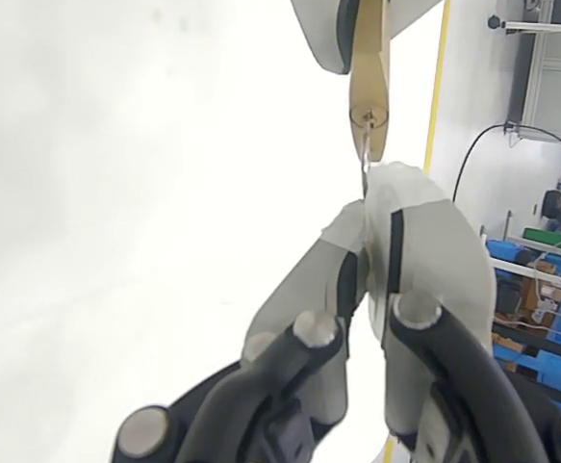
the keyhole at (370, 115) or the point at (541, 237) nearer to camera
The keyhole at (370, 115)
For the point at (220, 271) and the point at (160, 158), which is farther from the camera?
The point at (220, 271)
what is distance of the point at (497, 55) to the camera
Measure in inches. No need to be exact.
104 inches
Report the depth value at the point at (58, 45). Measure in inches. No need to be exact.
9 inches
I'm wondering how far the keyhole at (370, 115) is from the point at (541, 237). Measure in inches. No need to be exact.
177 inches
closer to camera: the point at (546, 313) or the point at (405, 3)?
The point at (405, 3)
